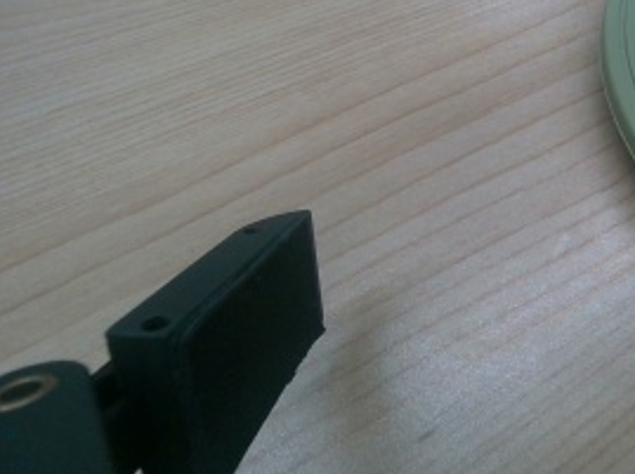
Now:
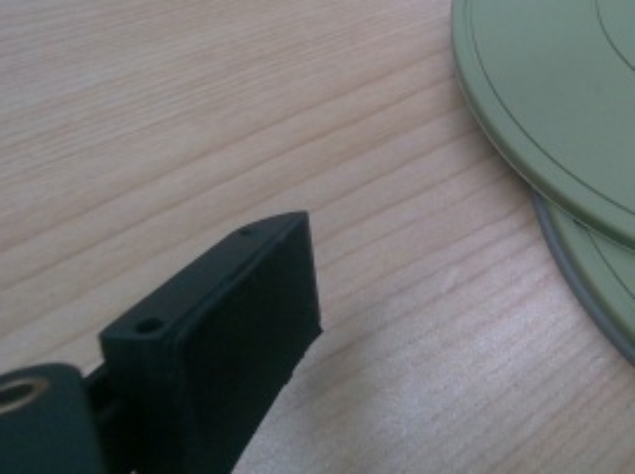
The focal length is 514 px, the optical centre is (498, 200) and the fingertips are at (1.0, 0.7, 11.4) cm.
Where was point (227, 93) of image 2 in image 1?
[334, 64]
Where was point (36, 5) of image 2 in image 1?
out of view
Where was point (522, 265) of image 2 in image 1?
[631, 233]
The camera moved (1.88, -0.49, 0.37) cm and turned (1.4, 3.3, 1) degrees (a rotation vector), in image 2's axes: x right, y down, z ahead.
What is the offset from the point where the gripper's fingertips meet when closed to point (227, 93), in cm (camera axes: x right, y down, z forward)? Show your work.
Same point in image 1: (334, 64)
Lens distortion: small
With the camera's turn undone = (334, 64) rotated by (-1.4, -3.3, -1) degrees = (300, 78)
Disparity in x = 300 - 227 = 73 px
Pixels from centre = 300 - 498 = -198 px
Depth = (focal length · move right - pixels from centre · move ahead) / disparity = (514 · 1.88 - (-198) · 0.37) / 73 = (966.32 - (-73.26)) / 73 = 1039.58 / 73 = 14.2 cm
Right of the camera = (x - centre x) · depth / focal length = (227 - 498) · 14.2 / 514 = -7.5 cm
Down from the camera = (y - centre y) · depth / focal length = (93 - 200) · 14.2 / 514 = -3.0 cm
Offset = (right, down, depth) - fingertips = (-7.5, -3.0, 14.2) - (1.0, 0.7, 11.4) = (-8.5, -3.7, 2.8) cm
Between the fingers? no
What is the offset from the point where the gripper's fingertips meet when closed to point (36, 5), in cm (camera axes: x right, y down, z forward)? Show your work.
Same point in image 1: out of view, so can't triangulate
Depth ≈ 15.8 cm
Right of the camera = (x - centre x) · depth / focal length = (36 - 498) · 15.8 / 514 = -14.2 cm
Down from the camera = (y - centre y) · depth / focal length = (5 - 200) · 15.8 / 514 = -6.0 cm
Offset = (right, down, depth) - fingertips = (-14.2, -6.0, 15.8) - (1.0, 0.7, 11.4) = (-15.2, -6.7, 4.4) cm
Between the fingers? no
